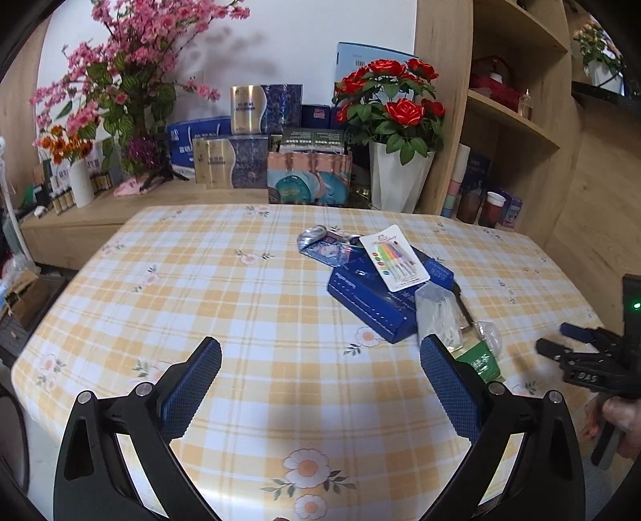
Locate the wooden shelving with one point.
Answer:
[513,116]

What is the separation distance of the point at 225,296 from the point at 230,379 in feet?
0.408

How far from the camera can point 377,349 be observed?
0.871ft

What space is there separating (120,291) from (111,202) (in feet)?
2.134

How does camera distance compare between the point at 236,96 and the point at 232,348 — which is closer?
the point at 232,348

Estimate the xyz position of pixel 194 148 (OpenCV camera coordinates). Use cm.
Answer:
(-40.4, -38.6, 66.5)

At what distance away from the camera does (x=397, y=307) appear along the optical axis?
0.263 metres

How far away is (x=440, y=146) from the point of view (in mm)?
515

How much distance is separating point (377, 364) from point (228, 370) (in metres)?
0.158

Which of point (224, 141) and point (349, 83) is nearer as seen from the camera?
point (349, 83)

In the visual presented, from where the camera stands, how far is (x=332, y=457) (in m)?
0.166

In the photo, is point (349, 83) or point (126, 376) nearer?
point (126, 376)

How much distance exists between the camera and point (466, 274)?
397 millimetres

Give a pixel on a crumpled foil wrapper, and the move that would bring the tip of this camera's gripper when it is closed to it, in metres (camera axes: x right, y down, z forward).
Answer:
[321, 245], offset (0.004, -0.071, 0.281)

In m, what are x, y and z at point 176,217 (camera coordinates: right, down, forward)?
(-0.324, -0.111, 0.487)

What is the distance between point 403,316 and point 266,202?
501mm

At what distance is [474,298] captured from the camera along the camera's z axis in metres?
0.344

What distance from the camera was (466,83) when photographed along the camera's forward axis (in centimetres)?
37.1

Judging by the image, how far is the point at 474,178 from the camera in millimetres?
775
